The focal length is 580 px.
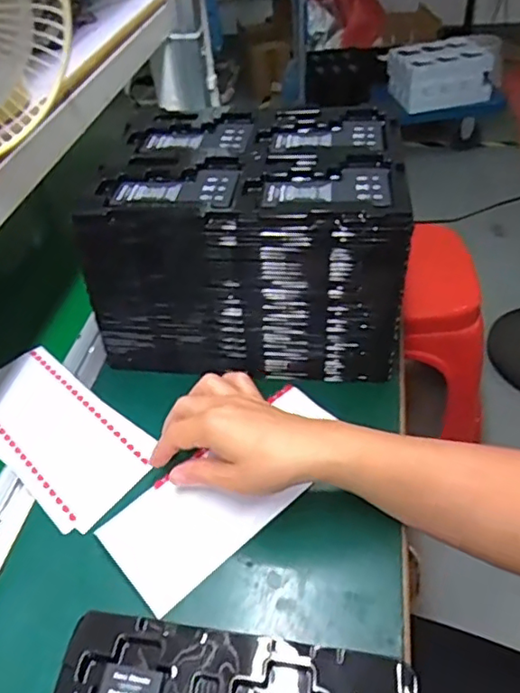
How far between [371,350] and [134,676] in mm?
313

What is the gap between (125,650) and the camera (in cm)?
38.6

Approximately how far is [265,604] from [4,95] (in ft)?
1.422

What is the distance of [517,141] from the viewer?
7.608 feet

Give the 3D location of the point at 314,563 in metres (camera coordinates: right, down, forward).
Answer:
(0.040, 0.158, 0.433)

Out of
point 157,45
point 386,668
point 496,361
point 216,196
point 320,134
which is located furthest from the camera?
point 496,361

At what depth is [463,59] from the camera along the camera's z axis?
2.118 meters

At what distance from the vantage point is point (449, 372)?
1074 mm

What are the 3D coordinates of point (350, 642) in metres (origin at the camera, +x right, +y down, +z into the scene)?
(0.060, 0.196, 0.397)

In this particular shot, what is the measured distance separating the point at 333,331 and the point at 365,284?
0.056 metres

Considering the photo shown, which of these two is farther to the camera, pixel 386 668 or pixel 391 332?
pixel 391 332

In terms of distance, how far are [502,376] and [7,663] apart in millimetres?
1279

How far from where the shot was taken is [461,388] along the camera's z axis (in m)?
1.101

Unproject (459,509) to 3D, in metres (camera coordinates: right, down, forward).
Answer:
(0.137, 0.111, 0.410)

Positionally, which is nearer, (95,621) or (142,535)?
(95,621)

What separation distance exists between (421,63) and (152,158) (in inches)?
79.75

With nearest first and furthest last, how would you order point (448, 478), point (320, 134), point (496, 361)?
point (448, 478)
point (320, 134)
point (496, 361)

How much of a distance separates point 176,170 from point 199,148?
0.047 metres

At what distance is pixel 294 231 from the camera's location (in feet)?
1.475

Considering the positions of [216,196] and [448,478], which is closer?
[448,478]

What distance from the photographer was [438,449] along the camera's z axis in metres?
0.430

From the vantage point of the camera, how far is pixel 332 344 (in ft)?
1.723

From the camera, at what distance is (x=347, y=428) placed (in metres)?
0.431
